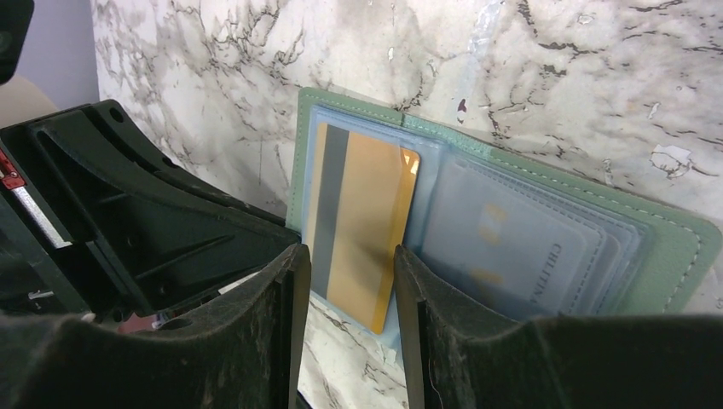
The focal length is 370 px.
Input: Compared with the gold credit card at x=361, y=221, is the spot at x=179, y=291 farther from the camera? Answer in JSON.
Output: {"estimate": true}
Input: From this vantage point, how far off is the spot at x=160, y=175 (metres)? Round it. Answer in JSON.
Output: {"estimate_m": 0.18}
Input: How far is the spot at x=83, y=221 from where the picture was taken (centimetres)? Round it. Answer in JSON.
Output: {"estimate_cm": 16}
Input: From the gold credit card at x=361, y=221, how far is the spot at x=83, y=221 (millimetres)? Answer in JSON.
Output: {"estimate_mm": 121}
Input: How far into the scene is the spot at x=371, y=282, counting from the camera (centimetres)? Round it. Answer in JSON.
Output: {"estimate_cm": 16}
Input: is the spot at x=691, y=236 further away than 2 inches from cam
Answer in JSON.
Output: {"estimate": true}
